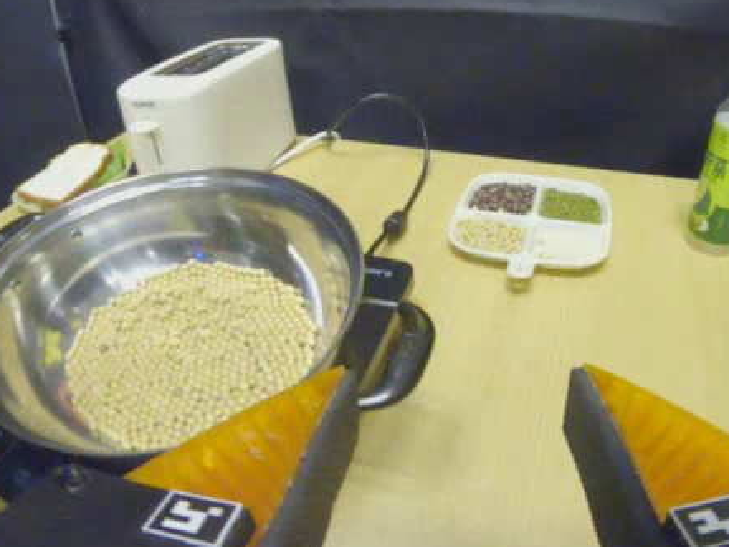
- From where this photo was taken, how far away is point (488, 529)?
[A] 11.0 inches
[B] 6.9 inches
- A
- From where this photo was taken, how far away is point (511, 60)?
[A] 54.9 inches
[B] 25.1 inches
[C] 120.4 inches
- B
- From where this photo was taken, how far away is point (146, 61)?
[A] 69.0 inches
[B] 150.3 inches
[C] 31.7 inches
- C
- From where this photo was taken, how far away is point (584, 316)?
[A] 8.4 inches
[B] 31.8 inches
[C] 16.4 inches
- C
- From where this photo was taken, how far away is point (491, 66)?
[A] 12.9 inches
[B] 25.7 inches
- B
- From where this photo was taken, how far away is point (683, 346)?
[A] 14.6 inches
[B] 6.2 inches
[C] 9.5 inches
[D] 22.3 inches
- A
